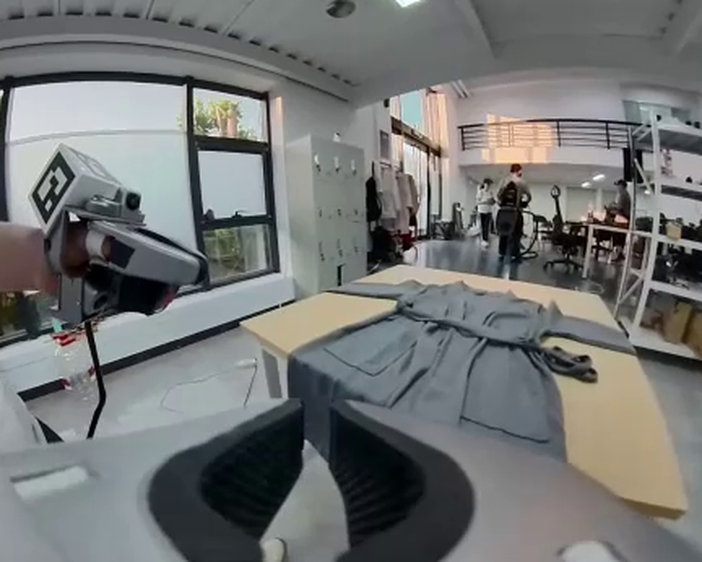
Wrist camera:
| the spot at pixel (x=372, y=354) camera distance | 51.8 cm |
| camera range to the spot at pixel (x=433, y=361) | 48.1 cm |
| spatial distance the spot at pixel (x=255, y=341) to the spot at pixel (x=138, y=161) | 221.5 cm |
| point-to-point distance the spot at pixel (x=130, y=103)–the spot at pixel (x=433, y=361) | 288.6 cm |
